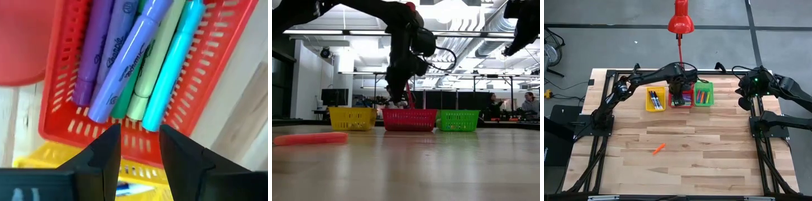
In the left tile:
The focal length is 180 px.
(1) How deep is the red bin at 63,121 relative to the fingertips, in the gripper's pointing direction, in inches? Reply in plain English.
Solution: Ignoring sideways offset, the red bin at 63,121 is ahead of the fingertips along the approach axis by 1.7 inches.
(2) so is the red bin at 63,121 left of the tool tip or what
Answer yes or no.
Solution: yes
